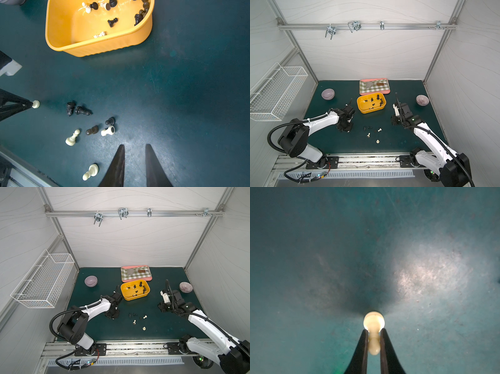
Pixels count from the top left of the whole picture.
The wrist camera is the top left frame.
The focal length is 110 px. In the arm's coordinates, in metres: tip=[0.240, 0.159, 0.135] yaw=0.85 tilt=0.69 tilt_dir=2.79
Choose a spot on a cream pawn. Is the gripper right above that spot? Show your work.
Cream pawn: at (36, 104)
Going straight down, the gripper lands at: (150, 129)
Gap right in the picture: about -0.330 m
Gap up in the picture: about 0.050 m
Picture right, in the arm's axes = (cos(yaw), sin(yaw)) = (cos(0.85), sin(0.85)) = (0.660, 0.751)
Picture up, in the arm's axes = (-sin(yaw), cos(yaw)) = (-0.751, 0.660)
Move = gap right * picture right + gap up * picture up = -0.330 * (0.660, 0.751) + 0.050 * (-0.751, 0.660) = (-0.255, -0.215) m
New position = tip + move = (0.240, 0.159) + (-0.255, -0.215) = (-0.015, -0.056) m
Length of the move = sqrt((-0.255)^2 + (-0.215)^2) = 0.334 m
Lined up (within 0.02 m)? 0.334 >= 0.02, so no
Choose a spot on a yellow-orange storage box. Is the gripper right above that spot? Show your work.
Yellow-orange storage box: at (109, 43)
Going straight down, the gripper lands at: (150, 129)
Gap right in the picture: about -0.072 m
Gap up in the picture: about 0.159 m
Picture right, in the arm's axes = (cos(yaw), sin(yaw)) = (cos(0.85), sin(0.85)) = (0.660, 0.751)
Picture up, in the arm's axes = (-sin(yaw), cos(yaw)) = (-0.751, 0.660)
Move = gap right * picture right + gap up * picture up = -0.072 * (0.660, 0.751) + 0.159 * (-0.751, 0.660) = (-0.167, 0.051) m
New position = tip + move = (0.240, 0.159) + (-0.167, 0.051) = (0.073, 0.210) m
Length of the move = sqrt((-0.167)^2 + 0.051^2) = 0.175 m
Lined up (within 0.02 m)? 0.175 >= 0.02, so no
